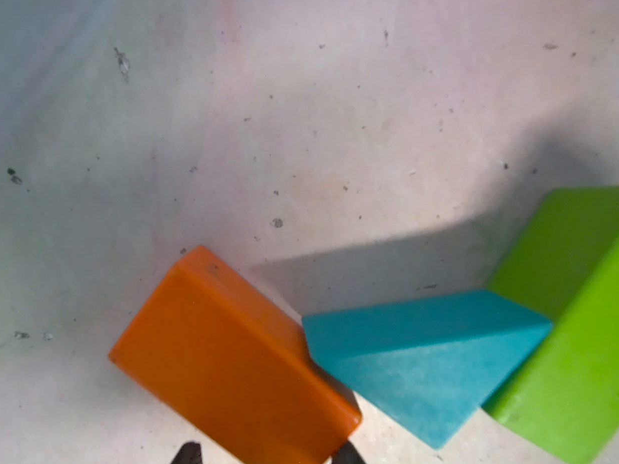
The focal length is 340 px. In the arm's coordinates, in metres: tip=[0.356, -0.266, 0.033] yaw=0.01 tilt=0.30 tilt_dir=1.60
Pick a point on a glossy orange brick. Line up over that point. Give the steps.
Glossy orange brick: pixel (211, 347)
Going straight down, the gripper lands at: (268, 439)
Offset right in the picture ~ -0.014 m
Offset up in the picture ~ 0.031 m
Picture right, in the arm's axes = (cos(yaw), sin(yaw)) = (cos(0.01), sin(0.01)) = (1.000, 0.010)
Picture up, in the arm's axes = (-sin(yaw), cos(yaw)) = (-0.010, 1.000)
Move = offset right * picture right + offset up * picture up = -0.014 * (1.000, 0.010) + 0.031 * (-0.010, 1.000) = (-0.014, 0.031) m
Goal = tip + move = (0.356, -0.266) + (-0.014, 0.031) = (0.342, -0.235) m
Length of the move = sqrt((-0.014)**2 + 0.031**2) = 0.034 m
Lined up to begin with (within 0.02 m)? 0.034 >= 0.02, so no
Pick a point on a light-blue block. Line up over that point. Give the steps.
Light-blue block: pixel (424, 355)
Going straight down, the gripper lands at: (268, 439)
Offset right in the picture ~ 0.037 m
Offset up in the picture ~ 0.029 m
Picture right, in the arm's axes = (cos(yaw), sin(yaw)) = (cos(0.01), sin(0.01)) = (1.000, 0.010)
Picture up, in the arm's axes = (-sin(yaw), cos(yaw)) = (-0.010, 1.000)
Move = offset right * picture right + offset up * picture up = 0.037 * (1.000, 0.010) + 0.029 * (-0.010, 1.000) = (0.037, 0.029) m
Goal = tip + move = (0.356, -0.266) + (0.037, 0.029) = (0.393, -0.237) m
Length of the move = sqrt(0.037**2 + 0.029**2) = 0.047 m
Lined up to begin with (within 0.02 m)? 0.047 >= 0.02, so no
